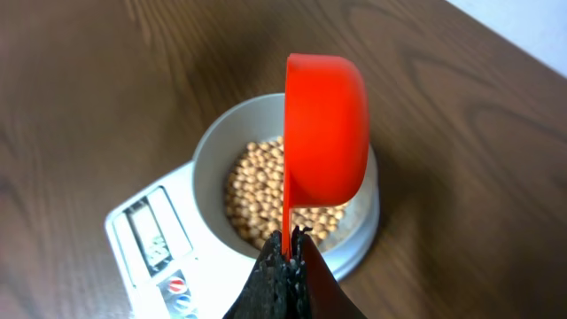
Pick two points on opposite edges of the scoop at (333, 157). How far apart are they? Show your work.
Real span ≈ 2.9 cm
Endpoints: (284, 157), (366, 158)
Span in pixels = √((366 − 284)² + (158 − 157)²) = 82 px
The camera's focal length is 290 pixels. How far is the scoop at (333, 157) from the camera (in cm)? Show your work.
Distance = focal length × real span / span in pixels = 290 × 2.9 / 82 = 10.3 cm
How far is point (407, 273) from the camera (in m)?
0.232
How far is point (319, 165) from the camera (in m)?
0.096
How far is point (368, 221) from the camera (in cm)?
21.6
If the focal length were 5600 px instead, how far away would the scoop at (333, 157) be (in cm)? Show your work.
Distance = focal length × real span / span in pixels = 5600 × 2.9 / 82 = 198.0 cm
